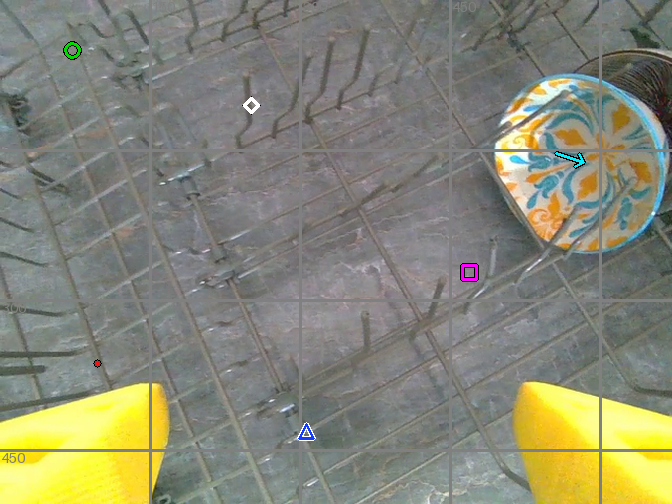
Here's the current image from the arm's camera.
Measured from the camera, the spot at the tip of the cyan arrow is 12.0 inches away.
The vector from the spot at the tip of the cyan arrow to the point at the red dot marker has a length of 15.3 inches.
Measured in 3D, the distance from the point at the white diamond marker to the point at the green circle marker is 7.2 inches.
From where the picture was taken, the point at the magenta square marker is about 13.2 inches away.
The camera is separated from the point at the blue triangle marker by 11.8 inches.
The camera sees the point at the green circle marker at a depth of 15.2 inches.
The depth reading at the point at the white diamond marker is 14.7 inches.
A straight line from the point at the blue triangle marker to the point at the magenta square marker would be 7.0 inches long.
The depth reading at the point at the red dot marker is 11.6 inches.
